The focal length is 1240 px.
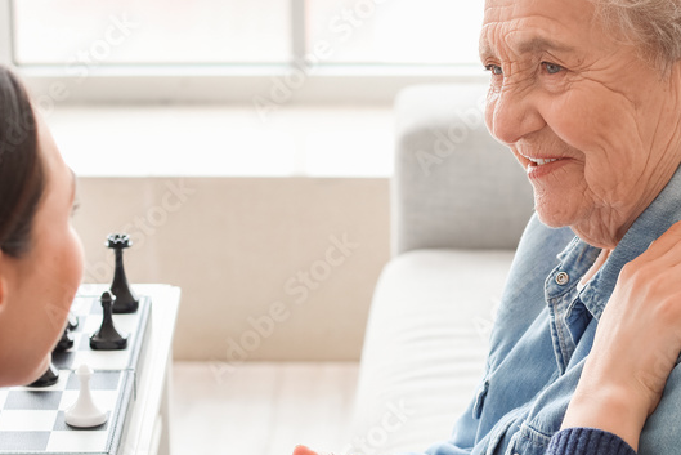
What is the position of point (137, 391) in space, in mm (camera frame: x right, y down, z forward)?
(-310, 250, 1894)

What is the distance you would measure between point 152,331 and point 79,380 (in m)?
0.40

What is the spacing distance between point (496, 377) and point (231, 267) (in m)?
1.89

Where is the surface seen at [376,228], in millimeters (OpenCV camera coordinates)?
(96, 4, 3273)

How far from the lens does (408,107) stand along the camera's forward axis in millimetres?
2829

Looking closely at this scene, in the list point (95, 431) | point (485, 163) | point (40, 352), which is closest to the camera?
point (40, 352)

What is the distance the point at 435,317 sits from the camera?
2396mm

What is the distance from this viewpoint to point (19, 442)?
161 cm

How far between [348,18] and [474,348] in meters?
1.63

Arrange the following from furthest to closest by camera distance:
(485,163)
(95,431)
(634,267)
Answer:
(485,163) > (95,431) > (634,267)

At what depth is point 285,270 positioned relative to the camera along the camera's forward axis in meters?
3.30

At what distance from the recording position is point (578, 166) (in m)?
1.28

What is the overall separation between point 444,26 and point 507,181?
111 centimetres

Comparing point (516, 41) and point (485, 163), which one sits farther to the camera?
point (485, 163)

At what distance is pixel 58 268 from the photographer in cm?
93

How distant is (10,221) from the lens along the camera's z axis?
87cm

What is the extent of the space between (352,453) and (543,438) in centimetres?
76

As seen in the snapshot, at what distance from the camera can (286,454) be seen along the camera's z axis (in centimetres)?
293

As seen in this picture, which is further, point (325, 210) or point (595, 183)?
point (325, 210)

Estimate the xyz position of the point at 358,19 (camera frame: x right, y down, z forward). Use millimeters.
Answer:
(54, -606, 3680)

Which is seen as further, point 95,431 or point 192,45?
point 192,45

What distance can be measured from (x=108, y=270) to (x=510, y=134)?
2125 mm

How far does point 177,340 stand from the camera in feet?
11.0
